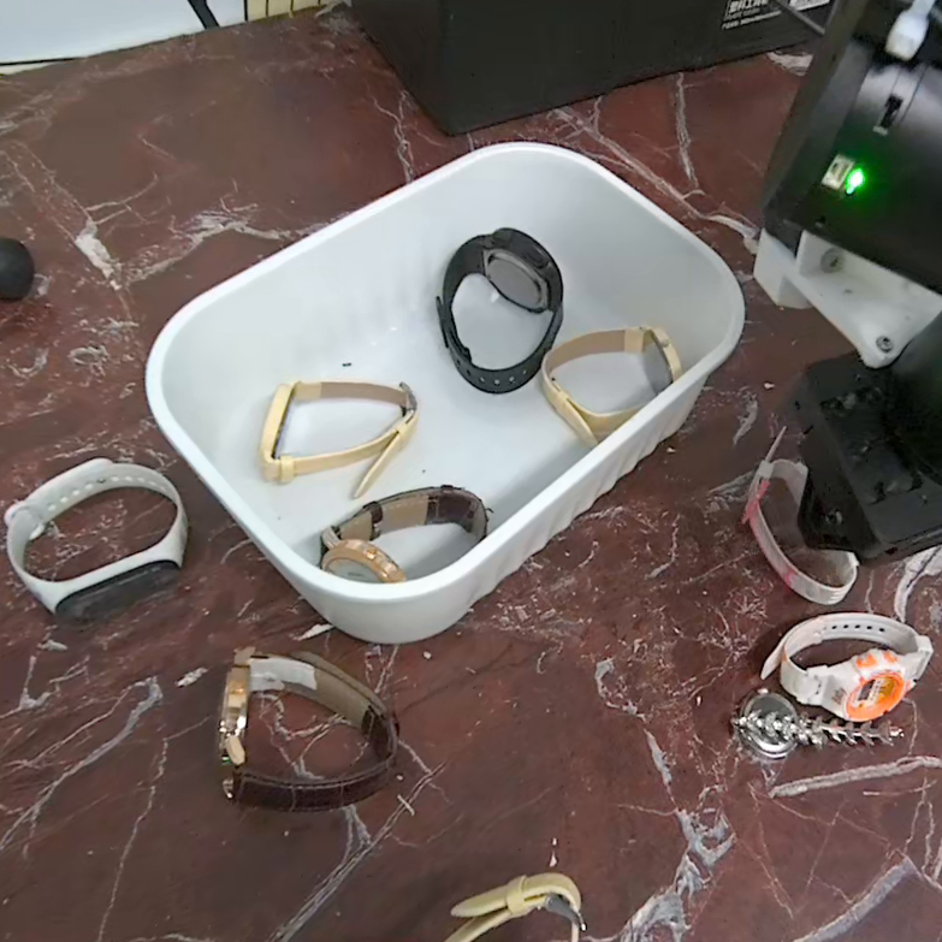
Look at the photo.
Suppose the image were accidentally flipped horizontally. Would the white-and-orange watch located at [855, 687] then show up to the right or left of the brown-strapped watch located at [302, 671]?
Left

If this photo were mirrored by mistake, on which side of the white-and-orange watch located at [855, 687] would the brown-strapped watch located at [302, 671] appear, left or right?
Right

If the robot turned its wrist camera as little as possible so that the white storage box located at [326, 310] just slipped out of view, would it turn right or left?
Right

